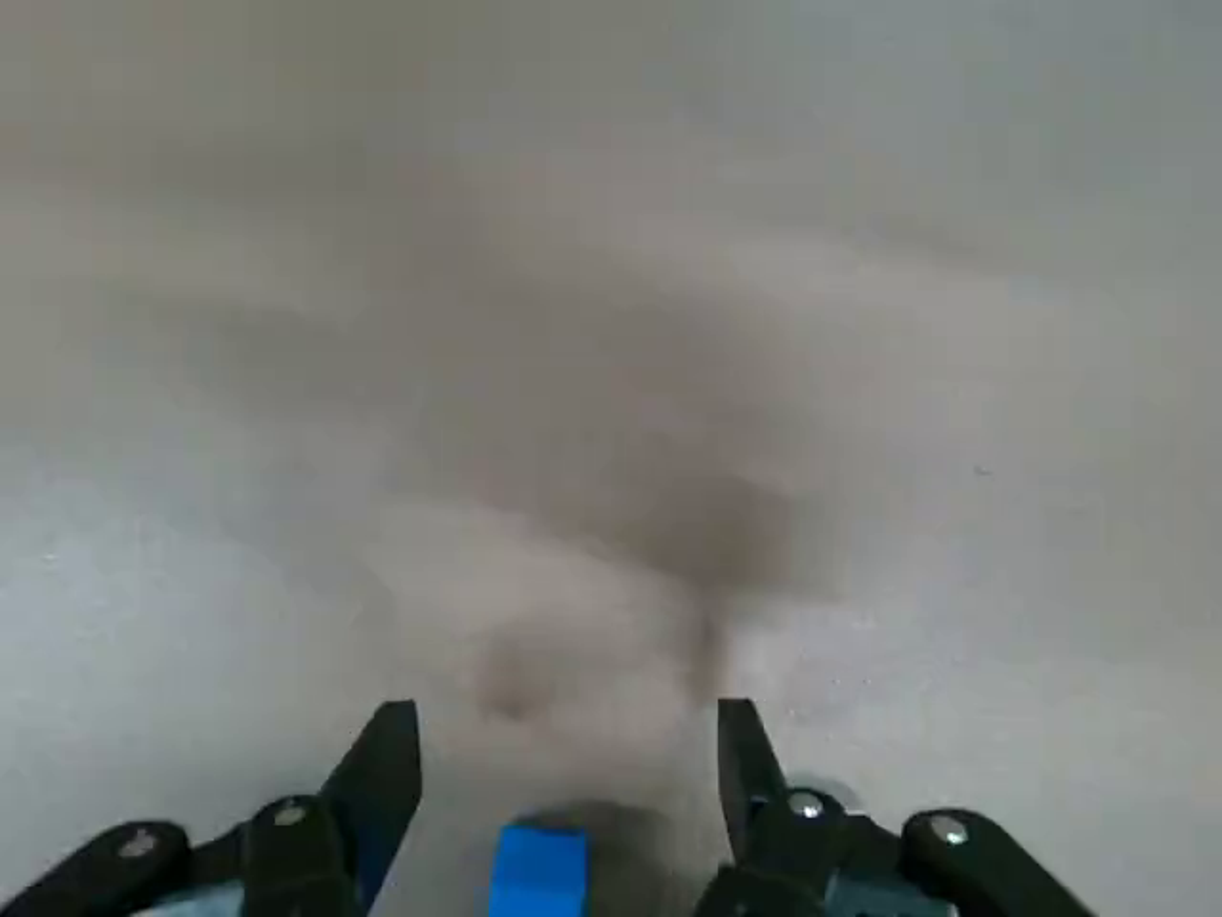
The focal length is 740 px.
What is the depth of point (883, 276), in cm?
14.5
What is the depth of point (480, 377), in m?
0.153
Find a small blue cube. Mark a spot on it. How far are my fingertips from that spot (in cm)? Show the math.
Where the fingertips would meet: pixel (573, 721), depth ≈ 15.6 cm
Small blue cube: pixel (541, 868), depth ≈ 15.6 cm
Forward = object depth − fingertip depth = 15.6 − 15.6 = 0.0 cm
Right of the fingertips ≈ -0.7 cm
Down from the fingertips ≈ 3.2 cm
Distance = √(forward² + right² + down²) = √(0.0² + (-0.7)² + 3.2²) = 3.3 cm
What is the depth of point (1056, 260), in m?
0.143
